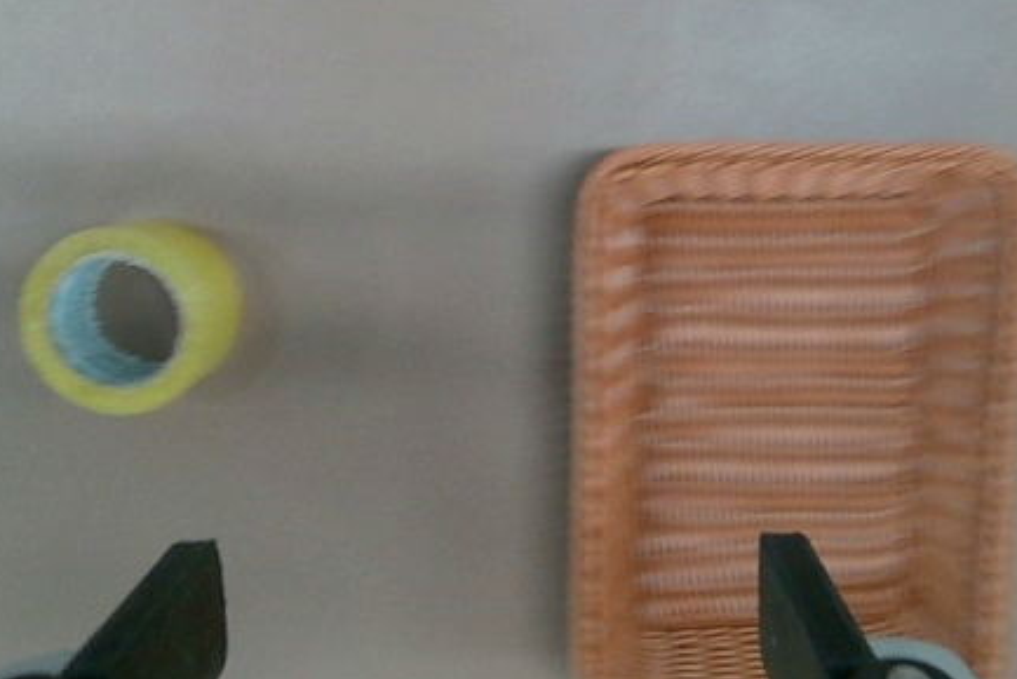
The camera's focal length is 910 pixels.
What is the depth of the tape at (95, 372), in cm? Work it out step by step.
Actual size ≈ 10.6 cm
Edge pixels: (121, 227), (143, 411)
Size in pixels = √((143 − 121)² + (411 − 227)²) = 185 px
Distance from the camera = focal length × actual size / size in pixels = 910 × 10.6 / 185 = 52.1 cm
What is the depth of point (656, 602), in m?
0.567
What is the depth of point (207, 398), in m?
0.565
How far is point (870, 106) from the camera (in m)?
0.536
